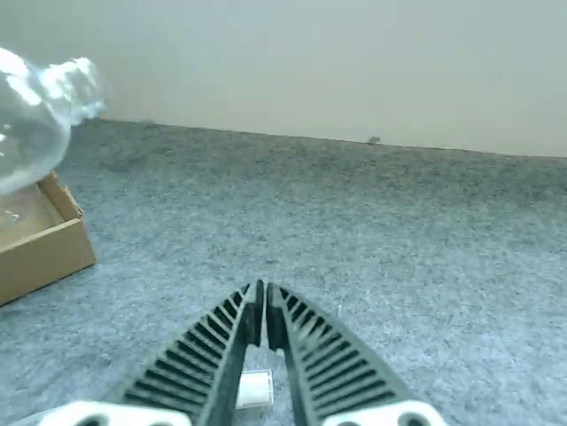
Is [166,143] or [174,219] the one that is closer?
[174,219]

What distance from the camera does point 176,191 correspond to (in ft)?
1.19

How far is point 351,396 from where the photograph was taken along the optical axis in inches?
3.29

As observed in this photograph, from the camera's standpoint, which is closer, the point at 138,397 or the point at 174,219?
the point at 138,397

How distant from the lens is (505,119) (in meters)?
0.39

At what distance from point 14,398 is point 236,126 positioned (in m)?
0.33

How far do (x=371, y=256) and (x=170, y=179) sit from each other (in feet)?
0.67

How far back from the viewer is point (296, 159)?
15.98 inches

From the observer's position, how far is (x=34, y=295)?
265 mm

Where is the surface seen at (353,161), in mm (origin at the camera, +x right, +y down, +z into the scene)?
(59, -52, 400)

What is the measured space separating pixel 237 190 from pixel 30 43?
0.30 m

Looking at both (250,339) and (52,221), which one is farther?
(52,221)

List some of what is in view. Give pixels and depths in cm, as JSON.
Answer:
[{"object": "pale wall", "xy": [354, 62], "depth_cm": 39.0}]

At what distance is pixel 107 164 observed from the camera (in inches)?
15.71

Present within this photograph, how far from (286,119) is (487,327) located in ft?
0.95

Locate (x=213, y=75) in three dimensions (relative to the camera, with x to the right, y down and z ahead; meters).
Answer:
(-0.086, -0.146, 0.426)

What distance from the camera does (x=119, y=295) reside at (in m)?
0.27

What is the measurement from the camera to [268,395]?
0.655 feet
